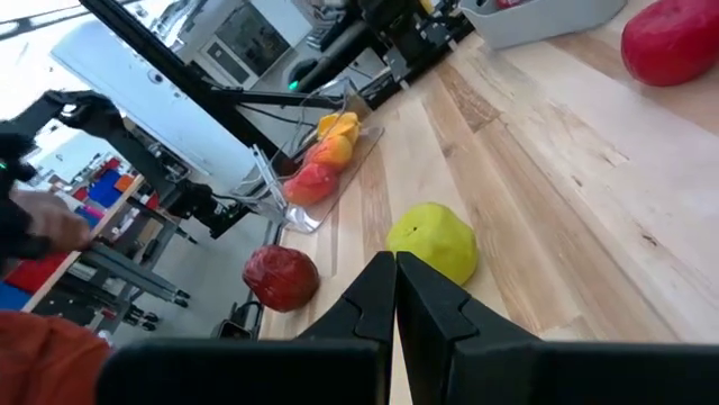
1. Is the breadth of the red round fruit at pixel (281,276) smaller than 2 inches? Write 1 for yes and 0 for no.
0
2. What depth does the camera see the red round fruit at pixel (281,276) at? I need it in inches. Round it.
17
